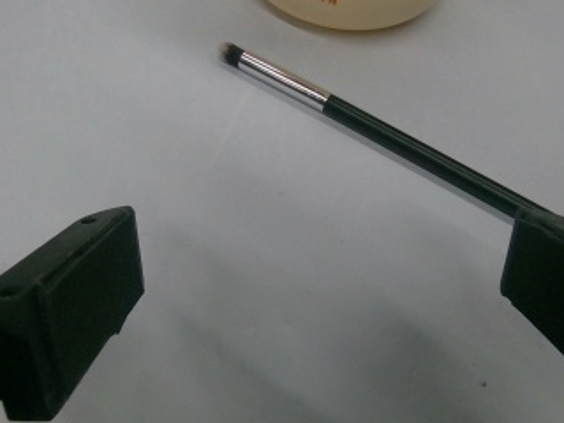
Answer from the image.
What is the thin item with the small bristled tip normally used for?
Applying or blending makeup
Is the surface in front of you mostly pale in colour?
Yes, it is.
I want to know how far the brush at 376,127 is from the camera. (in cm) Roughly is fine.
14
From where the camera sits, does the surface at 51,46 lie nearer than the surface at 355,270? True or false?
false
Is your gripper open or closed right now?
Open
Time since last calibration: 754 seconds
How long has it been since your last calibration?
754 seconds
